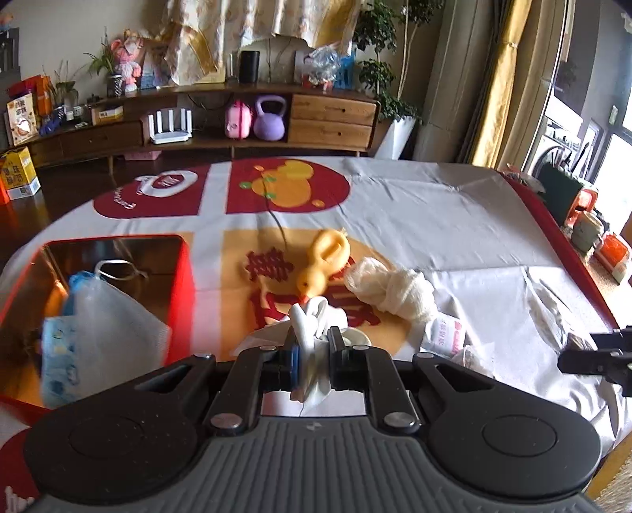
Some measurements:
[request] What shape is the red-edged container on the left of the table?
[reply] It is a rectangular, box-like shape with an open top.
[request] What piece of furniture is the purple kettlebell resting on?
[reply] The wooden cabinet
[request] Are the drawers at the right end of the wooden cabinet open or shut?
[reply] Shut
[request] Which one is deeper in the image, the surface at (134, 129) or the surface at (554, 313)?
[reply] The surface at (134, 129)
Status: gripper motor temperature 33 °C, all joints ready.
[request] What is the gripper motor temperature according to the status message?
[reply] 33 °C
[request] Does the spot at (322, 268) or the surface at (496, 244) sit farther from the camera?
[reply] The surface at (496, 244)
